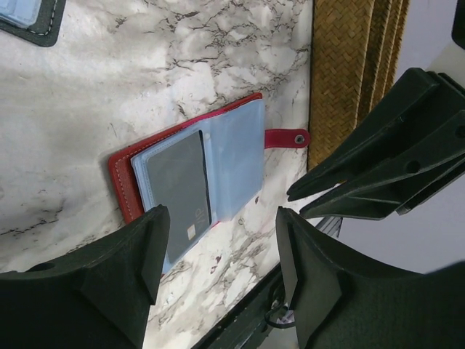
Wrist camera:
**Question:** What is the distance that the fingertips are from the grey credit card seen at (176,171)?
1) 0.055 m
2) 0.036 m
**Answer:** 1) 0.055 m

